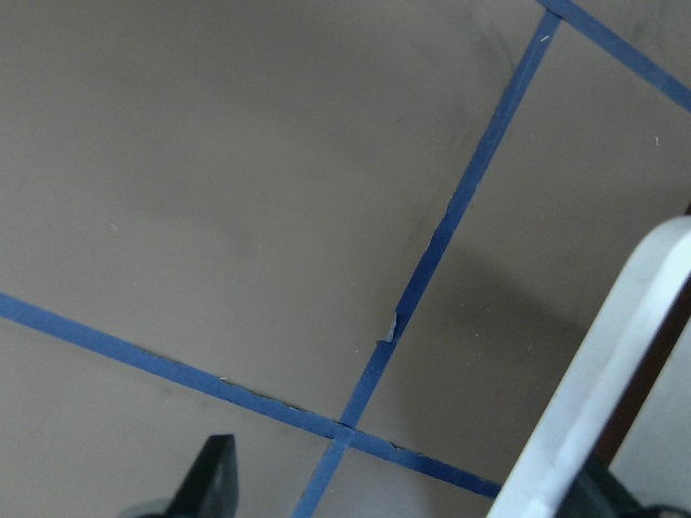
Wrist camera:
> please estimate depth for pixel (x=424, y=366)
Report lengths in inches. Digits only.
10.6
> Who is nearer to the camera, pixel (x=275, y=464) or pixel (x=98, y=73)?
pixel (x=98, y=73)
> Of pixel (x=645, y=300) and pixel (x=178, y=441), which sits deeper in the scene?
pixel (x=178, y=441)
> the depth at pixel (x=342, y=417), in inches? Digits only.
10.4
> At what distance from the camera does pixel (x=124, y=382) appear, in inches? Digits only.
9.3
